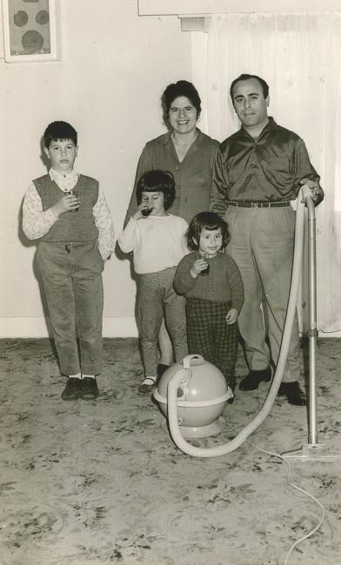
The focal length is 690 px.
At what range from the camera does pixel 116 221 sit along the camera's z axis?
14.9 feet

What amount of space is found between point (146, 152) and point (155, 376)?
1.16 meters

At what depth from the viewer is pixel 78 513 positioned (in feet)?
7.70

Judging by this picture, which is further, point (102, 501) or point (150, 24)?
point (150, 24)

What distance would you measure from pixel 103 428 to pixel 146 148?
1453mm

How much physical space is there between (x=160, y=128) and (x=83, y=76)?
1.90ft

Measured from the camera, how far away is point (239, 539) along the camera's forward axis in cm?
215

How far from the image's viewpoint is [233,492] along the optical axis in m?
2.46

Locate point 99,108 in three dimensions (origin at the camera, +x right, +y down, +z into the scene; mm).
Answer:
(-451, -1110, 4422)

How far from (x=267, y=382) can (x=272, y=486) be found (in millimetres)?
1149

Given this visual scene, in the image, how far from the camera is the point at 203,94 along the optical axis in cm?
425

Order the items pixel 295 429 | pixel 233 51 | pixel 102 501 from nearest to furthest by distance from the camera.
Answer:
pixel 102 501
pixel 295 429
pixel 233 51

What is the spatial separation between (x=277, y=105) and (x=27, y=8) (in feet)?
5.40

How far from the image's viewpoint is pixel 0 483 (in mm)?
2590

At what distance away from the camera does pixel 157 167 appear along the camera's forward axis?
354 centimetres

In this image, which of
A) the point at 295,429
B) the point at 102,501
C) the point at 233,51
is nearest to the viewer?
the point at 102,501

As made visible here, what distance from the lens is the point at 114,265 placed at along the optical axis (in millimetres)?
4598

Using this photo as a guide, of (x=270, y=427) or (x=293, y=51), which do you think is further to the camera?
(x=293, y=51)

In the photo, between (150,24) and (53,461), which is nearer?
(53,461)

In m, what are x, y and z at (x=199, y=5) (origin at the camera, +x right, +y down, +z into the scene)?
(0.17, -1.64, 4.11)

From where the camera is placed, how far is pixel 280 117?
13.9 feet

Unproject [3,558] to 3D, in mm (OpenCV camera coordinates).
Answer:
(-506, 834, 2098)

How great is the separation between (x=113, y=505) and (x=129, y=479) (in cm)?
20
